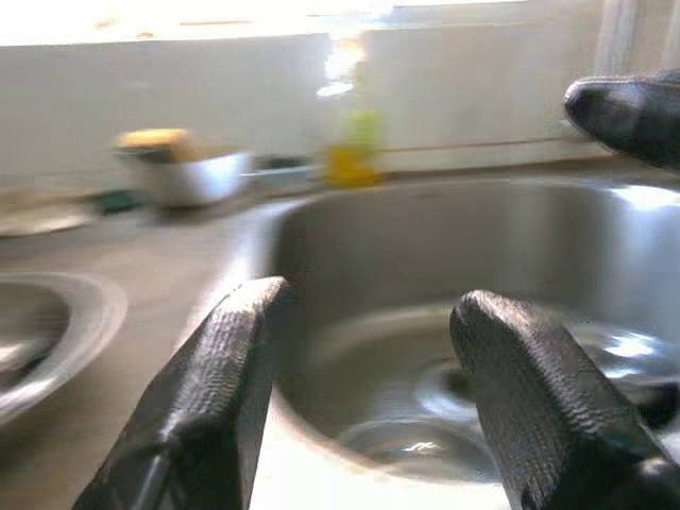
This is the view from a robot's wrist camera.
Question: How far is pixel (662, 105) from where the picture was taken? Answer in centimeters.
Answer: around 16 centimeters

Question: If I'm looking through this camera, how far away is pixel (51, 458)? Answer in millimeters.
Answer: around 177 millimeters

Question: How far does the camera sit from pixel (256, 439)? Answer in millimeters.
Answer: around 74 millimeters

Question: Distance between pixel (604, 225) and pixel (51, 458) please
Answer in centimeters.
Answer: around 56 centimeters

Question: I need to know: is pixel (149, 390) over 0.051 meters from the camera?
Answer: yes

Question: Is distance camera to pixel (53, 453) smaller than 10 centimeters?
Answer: no

